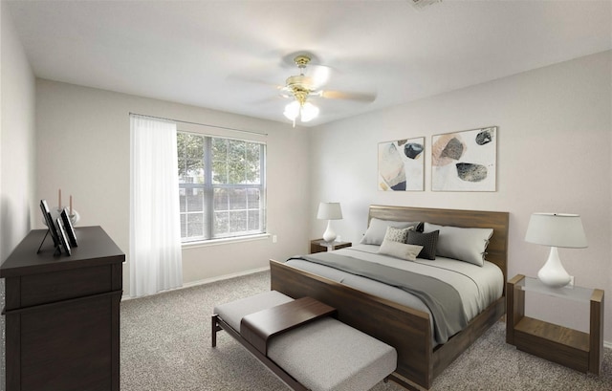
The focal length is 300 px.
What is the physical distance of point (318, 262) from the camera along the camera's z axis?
3.07 m

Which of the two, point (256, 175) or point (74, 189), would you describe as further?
point (256, 175)

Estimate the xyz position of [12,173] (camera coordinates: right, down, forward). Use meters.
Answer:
(-1.98, -0.15, 2.01)

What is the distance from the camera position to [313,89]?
2754 millimetres

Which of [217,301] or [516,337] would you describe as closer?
[516,337]

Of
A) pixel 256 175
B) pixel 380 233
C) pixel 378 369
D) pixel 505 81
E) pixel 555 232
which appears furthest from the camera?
pixel 256 175

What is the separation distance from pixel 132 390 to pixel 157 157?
267 centimetres

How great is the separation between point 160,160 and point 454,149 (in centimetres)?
367

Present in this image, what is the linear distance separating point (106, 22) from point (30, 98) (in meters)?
1.33

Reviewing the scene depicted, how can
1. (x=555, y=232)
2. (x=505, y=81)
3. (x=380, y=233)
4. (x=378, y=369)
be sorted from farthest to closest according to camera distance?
(x=380, y=233) > (x=505, y=81) > (x=555, y=232) > (x=378, y=369)

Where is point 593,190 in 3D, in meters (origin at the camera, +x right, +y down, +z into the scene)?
(2.52, -0.04, 2.61)

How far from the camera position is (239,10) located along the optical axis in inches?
76.8

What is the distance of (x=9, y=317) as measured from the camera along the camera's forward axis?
108cm

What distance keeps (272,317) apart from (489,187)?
106 inches

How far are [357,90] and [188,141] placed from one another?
2435 millimetres

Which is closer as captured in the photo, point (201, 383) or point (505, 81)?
point (201, 383)

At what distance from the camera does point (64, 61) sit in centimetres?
272

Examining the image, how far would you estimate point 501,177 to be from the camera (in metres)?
3.17

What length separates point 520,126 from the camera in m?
3.03

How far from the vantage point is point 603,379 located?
2141mm

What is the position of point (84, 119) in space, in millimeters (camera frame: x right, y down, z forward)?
(-2505, -866, 3361)

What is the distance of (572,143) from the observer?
2.72 meters

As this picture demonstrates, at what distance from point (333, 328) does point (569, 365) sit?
184 centimetres
